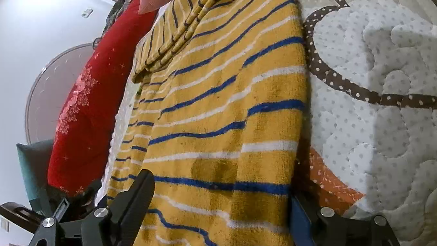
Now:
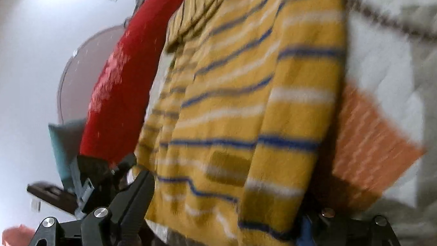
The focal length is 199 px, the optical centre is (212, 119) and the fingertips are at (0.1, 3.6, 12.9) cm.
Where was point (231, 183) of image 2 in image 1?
[197, 218]
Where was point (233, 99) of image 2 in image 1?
[197, 143]
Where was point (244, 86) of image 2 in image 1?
[207, 131]
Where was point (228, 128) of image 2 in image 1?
[193, 170]
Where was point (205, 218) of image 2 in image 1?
out of view
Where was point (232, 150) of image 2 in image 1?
[197, 189]
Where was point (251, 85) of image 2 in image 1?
[214, 131]
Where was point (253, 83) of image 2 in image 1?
[215, 129]
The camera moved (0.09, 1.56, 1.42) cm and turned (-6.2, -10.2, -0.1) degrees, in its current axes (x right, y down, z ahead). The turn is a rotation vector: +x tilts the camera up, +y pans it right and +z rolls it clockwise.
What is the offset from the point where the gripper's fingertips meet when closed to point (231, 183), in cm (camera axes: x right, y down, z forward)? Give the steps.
In image 1: (197, 218)
Lens distortion: too large to triangulate
Depth ≈ 11.4 cm
Right of the camera = (x - centre x) * depth / focal length = (231 - 212) * 11.4 / 199 = 1.1 cm
Down from the camera = (y - centre y) * depth / focal length = (183 - 119) * 11.4 / 199 = 3.7 cm
Offset = (right, down, depth) - fingertips = (1.1, 3.7, 11.4) - (0.1, 3.6, 12.9) = (1.0, 0.1, -1.5) cm
Would closing now pinch that exact spot? yes
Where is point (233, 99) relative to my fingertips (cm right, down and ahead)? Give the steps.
In image 1: (197, 143)
Lens distortion: small
Corrected for the turn = (197, 143) rotated by (6.2, 10.2, 0.1) degrees = (233, 121)
Disparity in y = 121 - 99 = 22 px
Pixels from centre = 121 - 119 = 2 px
Depth = (focal length * move down - pixels from centre * move ahead) / disparity = (199 * 1.56 - 2 * 1.42) / 22 = (310.44 - 2.84) / 22 = 307.6 / 22 = 14.0 cm
Right of the camera = (x - centre x) * depth / focal length = (233 - 212) * 14.0 / 199 = 1.5 cm
Down from the camera = (y - centre y) * depth / focal length = (99 - 119) * 14.0 / 199 = -1.4 cm
Offset = (right, down, depth) - fingertips = (1.5, -1.4, 14.0) - (0.1, 3.6, 12.9) = (1.4, -5.0, 1.1) cm
Would closing now pinch that exact spot? no
